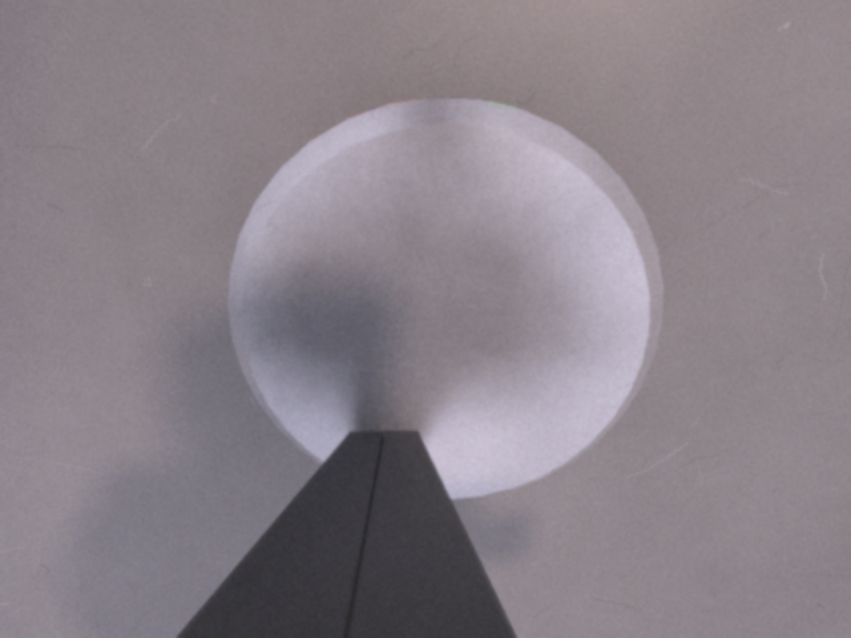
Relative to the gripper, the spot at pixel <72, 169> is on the left.
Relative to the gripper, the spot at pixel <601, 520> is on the right.
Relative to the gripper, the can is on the right.
